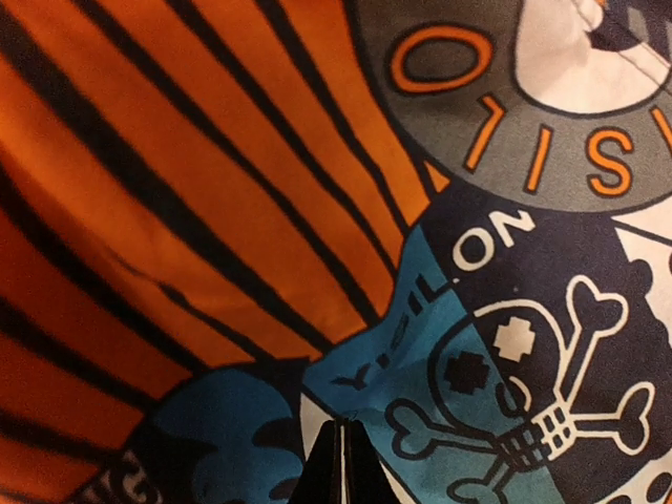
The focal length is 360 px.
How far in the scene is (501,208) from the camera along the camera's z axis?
126 millimetres

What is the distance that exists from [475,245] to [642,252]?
0.224 feet

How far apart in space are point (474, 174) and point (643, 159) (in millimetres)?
72

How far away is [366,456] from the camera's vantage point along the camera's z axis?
0.072 m

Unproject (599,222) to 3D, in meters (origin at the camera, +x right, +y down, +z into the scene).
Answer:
(0.099, -0.011, 0.110)

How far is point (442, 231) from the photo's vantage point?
13.4 cm

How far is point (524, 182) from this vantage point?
12.2 cm

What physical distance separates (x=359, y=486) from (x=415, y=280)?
7.7 cm

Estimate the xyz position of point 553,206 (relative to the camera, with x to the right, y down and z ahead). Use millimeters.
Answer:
(82, -17, 118)

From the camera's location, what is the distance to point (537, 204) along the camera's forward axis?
0.121 meters

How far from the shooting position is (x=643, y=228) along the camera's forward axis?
101mm

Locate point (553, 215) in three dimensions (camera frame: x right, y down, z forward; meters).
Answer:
(0.082, -0.013, 0.118)

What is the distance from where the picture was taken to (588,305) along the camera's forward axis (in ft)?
0.361

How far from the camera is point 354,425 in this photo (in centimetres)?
8.6

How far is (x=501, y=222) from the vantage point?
12.6 cm
